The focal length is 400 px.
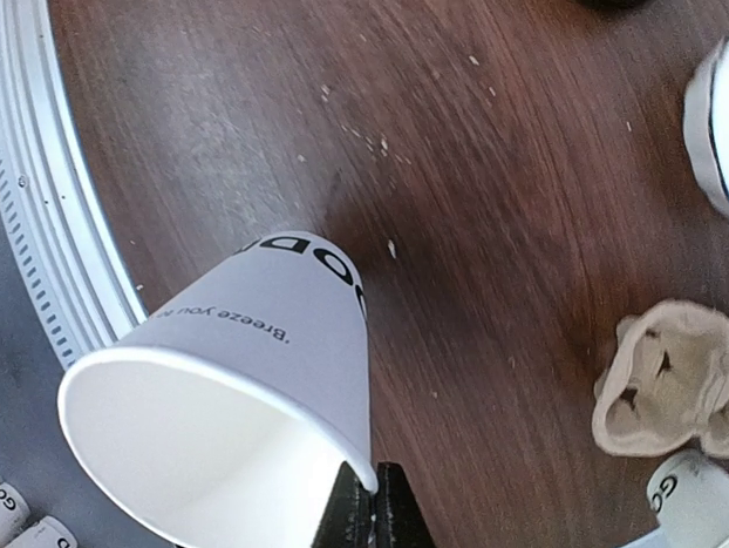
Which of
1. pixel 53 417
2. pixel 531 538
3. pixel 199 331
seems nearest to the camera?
pixel 199 331

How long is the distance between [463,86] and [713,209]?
20.2 centimetres

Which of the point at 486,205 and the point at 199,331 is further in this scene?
the point at 486,205

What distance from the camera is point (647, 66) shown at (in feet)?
0.628

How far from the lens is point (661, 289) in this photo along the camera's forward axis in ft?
0.729

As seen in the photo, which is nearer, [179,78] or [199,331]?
[199,331]

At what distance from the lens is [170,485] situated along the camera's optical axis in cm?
10.6

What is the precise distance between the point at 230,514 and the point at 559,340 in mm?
217

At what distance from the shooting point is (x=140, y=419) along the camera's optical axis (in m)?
0.105

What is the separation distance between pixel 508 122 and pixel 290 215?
0.467 feet

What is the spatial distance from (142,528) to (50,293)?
10.37 inches

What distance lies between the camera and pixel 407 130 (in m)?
0.220

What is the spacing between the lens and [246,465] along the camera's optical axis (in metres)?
0.127

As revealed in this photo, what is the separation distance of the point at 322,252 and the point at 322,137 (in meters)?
0.100

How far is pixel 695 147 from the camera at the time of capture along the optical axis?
18.2 cm

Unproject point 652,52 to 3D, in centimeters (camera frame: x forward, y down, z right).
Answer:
(18.8, -14.8, 19.2)

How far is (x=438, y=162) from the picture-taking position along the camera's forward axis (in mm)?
222

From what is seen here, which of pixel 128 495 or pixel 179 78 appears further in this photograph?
pixel 179 78

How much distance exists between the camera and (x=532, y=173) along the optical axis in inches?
8.56

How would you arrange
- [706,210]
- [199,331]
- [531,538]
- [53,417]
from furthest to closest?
[53,417]
[531,538]
[706,210]
[199,331]

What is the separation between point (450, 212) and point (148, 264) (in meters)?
0.208

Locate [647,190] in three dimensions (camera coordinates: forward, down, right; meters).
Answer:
(0.210, -0.054, 0.184)

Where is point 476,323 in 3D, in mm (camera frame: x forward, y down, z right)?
(240, 31, 70)
